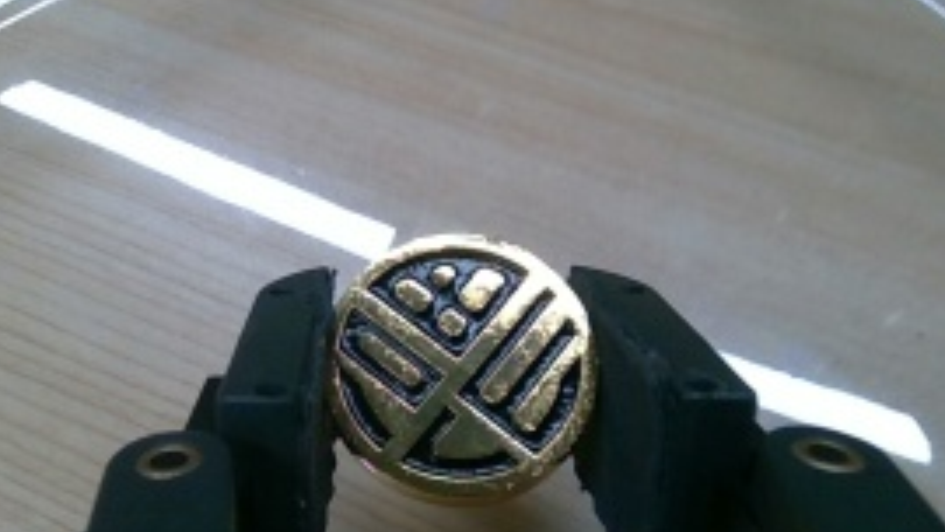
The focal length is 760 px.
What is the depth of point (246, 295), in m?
0.147
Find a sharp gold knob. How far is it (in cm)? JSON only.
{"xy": [460, 372], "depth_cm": 8.6}
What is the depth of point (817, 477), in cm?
6.4
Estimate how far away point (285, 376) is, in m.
0.075
